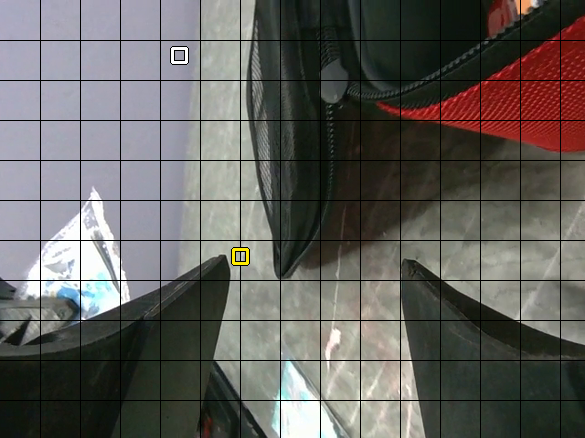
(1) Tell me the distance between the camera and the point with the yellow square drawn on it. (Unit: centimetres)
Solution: ~44.0 centimetres
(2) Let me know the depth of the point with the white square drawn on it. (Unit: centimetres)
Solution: ~71.1 centimetres
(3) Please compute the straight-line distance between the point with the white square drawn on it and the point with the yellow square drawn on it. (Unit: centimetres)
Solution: ~44.9 centimetres
